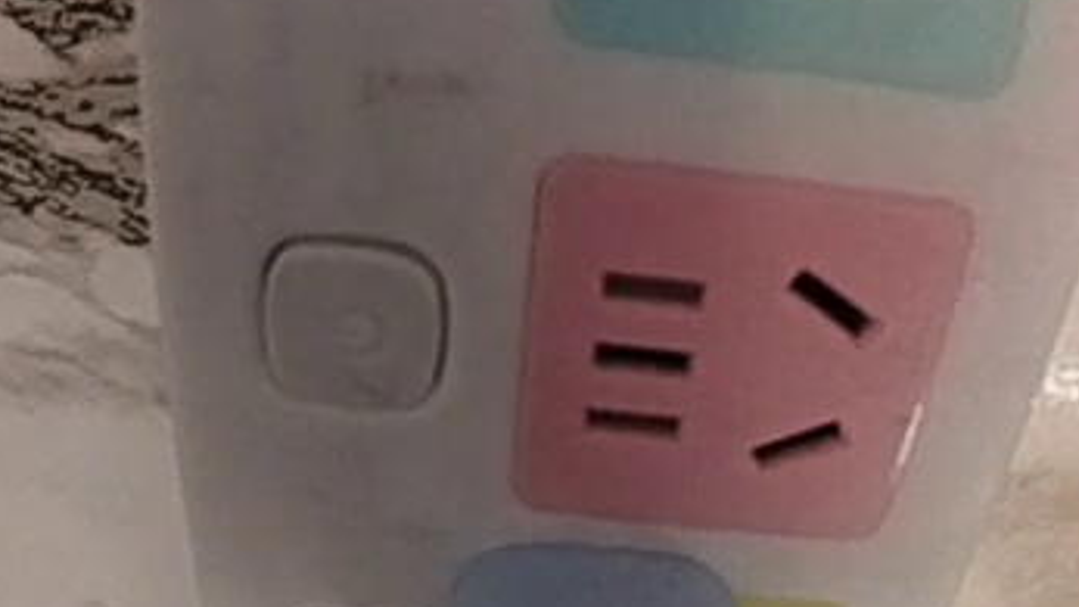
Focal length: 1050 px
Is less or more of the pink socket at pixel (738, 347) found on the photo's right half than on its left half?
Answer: more
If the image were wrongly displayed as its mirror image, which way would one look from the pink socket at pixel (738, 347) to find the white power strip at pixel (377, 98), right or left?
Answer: right
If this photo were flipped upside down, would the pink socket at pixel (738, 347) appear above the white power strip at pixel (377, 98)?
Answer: yes
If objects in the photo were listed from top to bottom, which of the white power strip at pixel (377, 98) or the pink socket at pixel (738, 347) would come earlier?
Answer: the white power strip
